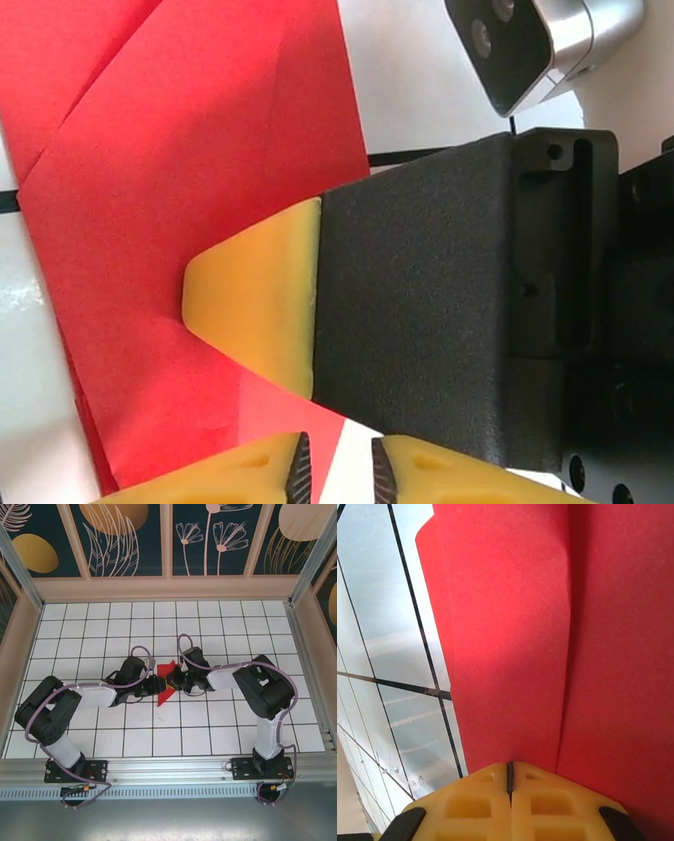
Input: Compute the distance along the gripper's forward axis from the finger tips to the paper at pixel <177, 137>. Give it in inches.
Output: 2
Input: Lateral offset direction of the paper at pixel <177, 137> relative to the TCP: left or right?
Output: left
